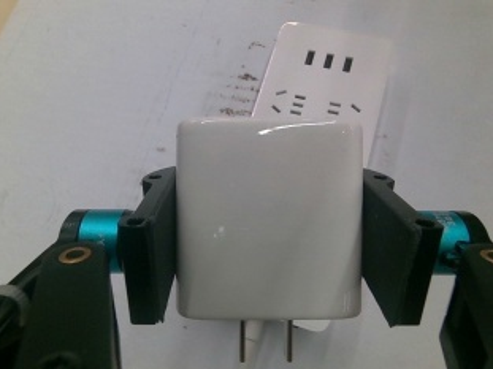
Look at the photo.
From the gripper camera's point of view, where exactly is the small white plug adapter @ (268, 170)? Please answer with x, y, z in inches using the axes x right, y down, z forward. (0.4, -0.2, 3.5)
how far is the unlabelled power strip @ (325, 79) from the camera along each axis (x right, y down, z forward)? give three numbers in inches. (2.6, -3.2, 9.8)
